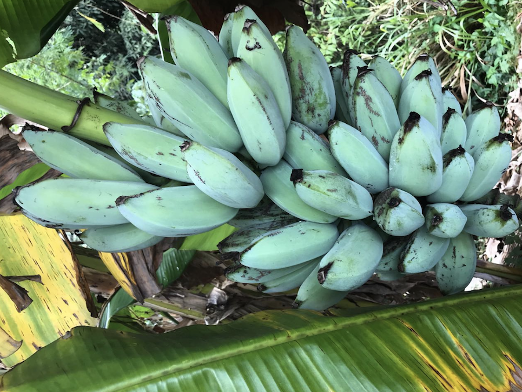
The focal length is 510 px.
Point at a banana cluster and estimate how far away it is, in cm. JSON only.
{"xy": [287, 166], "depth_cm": 55.9}
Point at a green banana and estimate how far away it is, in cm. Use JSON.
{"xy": [77, 200], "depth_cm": 51.4}
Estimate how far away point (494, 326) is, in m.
0.55
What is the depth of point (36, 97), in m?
0.53
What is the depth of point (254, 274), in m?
0.58
